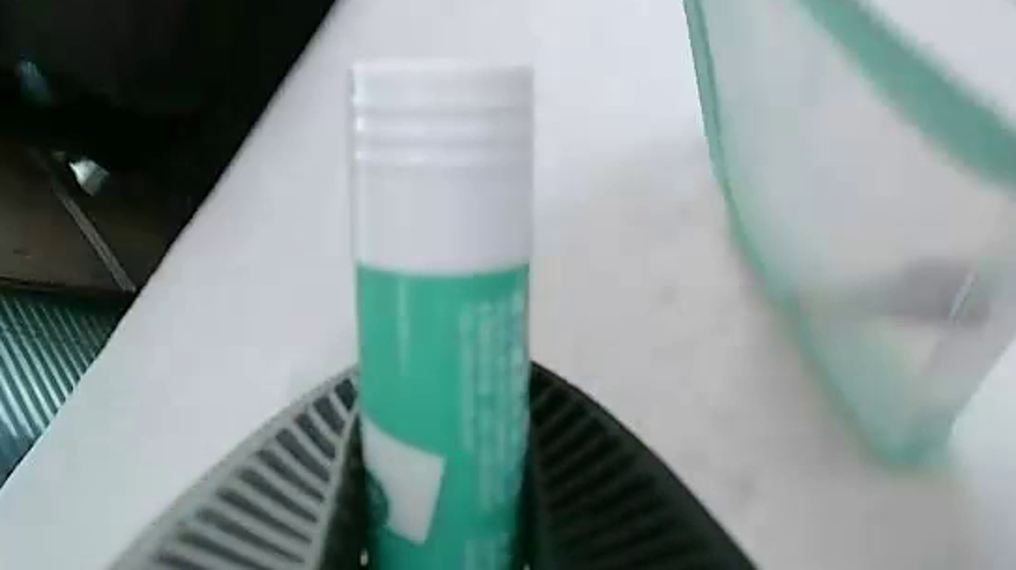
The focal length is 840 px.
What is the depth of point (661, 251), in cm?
35.7
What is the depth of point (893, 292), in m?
0.31
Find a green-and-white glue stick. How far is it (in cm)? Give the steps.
Pixel: (442, 208)
Edge pixels: (360, 368), (528, 368)
Size in the image = 528 - 360 = 168 px
Real size ~ 2.1 cm
Distance from the camera = focal length * real size / size in the image = 840 * 2.1 / 168 = 10.5 cm
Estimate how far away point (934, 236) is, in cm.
30.6
